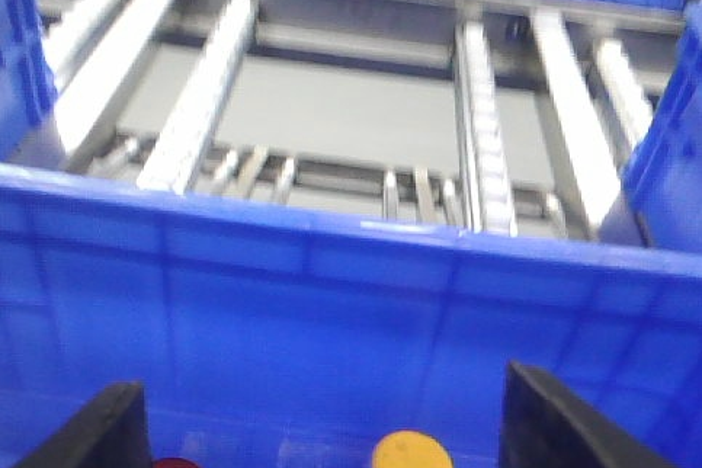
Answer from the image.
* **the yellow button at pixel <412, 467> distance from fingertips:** 221 mm
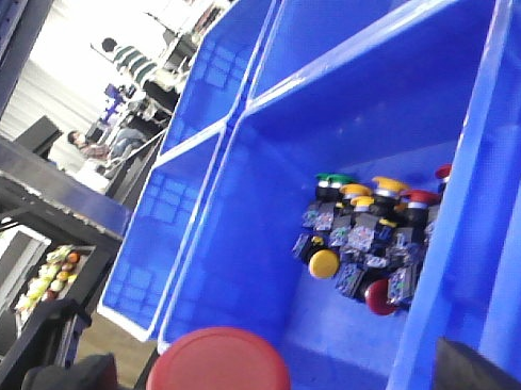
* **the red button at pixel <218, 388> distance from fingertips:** 31 mm
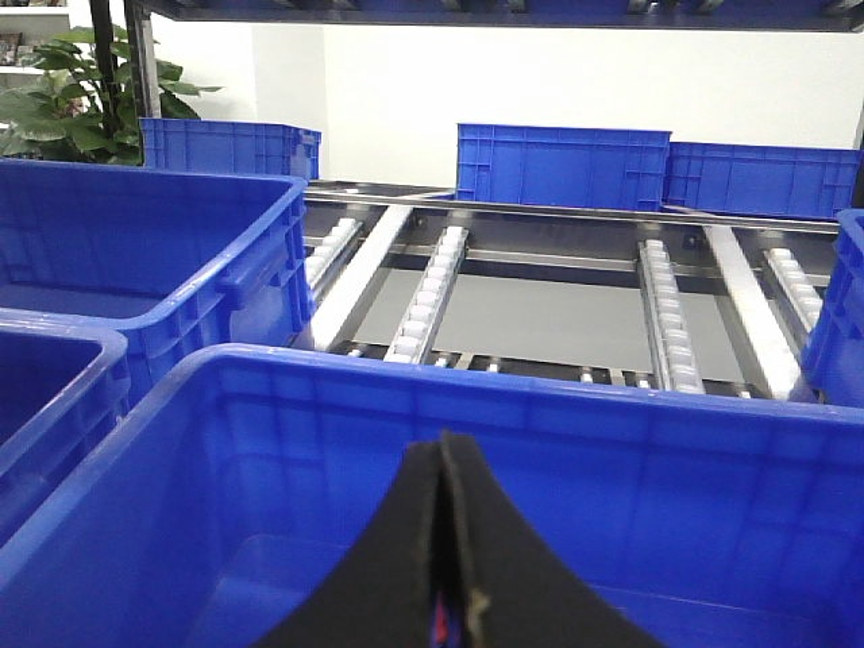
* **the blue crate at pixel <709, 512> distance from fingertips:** 324 mm
